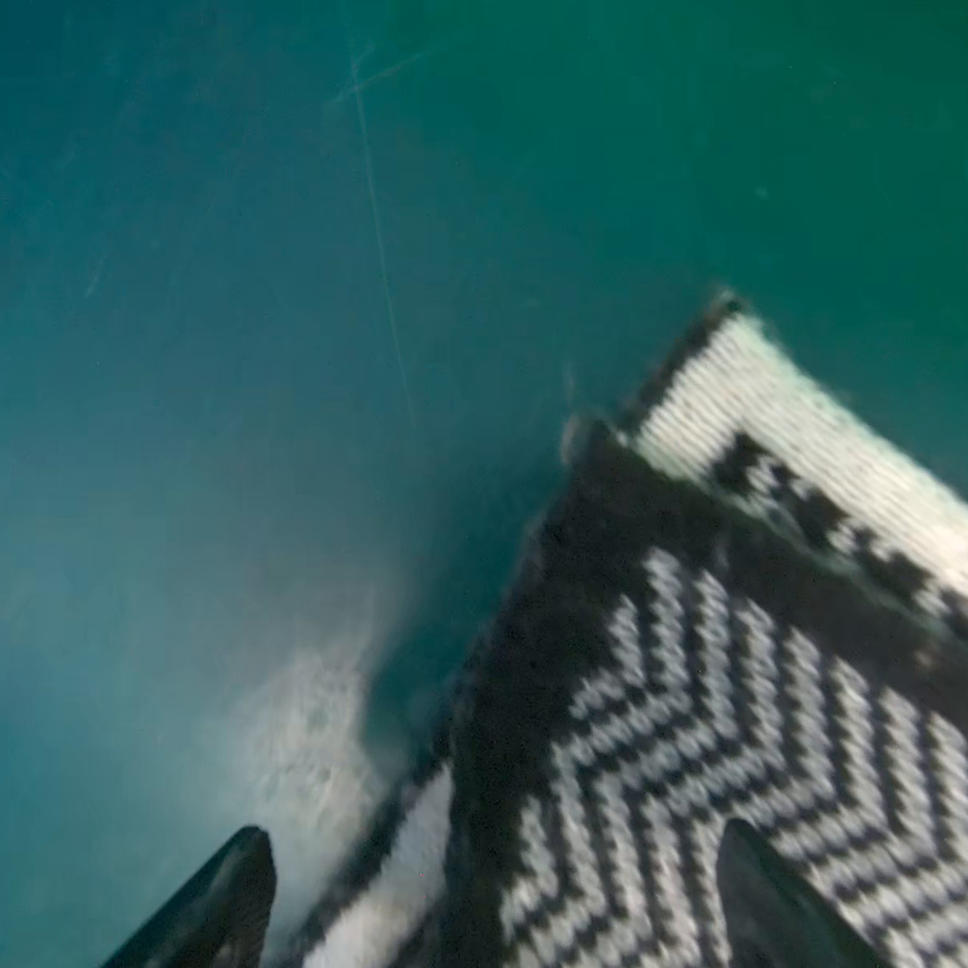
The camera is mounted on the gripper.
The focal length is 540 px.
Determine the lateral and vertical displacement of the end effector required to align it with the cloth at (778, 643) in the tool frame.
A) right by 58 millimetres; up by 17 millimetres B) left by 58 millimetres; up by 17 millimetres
A
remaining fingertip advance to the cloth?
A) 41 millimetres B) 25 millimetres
B
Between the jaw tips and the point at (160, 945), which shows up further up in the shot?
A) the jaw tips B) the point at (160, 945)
A
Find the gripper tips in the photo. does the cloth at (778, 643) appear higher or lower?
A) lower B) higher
B
